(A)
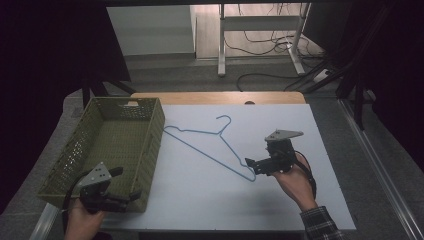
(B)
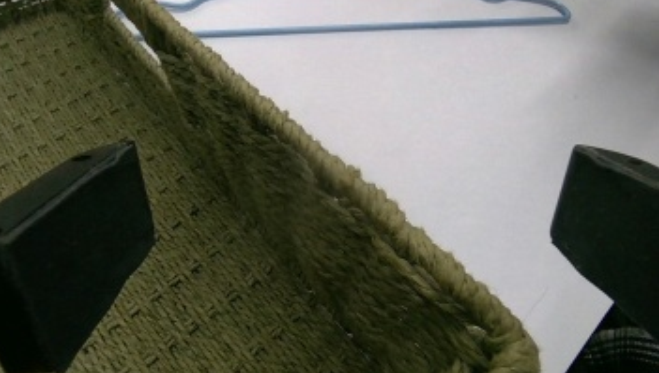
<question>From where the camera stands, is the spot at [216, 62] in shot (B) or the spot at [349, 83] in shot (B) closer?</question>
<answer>The spot at [216, 62] in shot (B), I think.</answer>
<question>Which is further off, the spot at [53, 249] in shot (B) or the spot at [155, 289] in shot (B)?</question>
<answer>Probably the spot at [155, 289] in shot (B).</answer>
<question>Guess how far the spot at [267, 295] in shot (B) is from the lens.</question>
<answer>About 20.1 cm from the camera.</answer>
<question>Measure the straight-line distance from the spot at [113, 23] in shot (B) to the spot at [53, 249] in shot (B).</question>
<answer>19.3 cm</answer>
